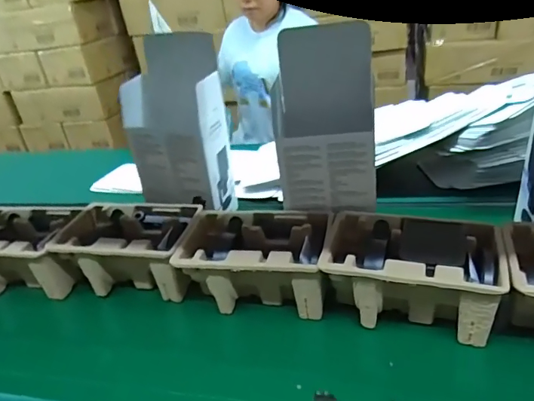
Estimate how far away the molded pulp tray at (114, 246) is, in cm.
76.7
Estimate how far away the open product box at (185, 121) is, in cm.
84.7
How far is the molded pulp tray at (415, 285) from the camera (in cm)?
61.7
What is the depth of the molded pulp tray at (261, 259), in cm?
69.1
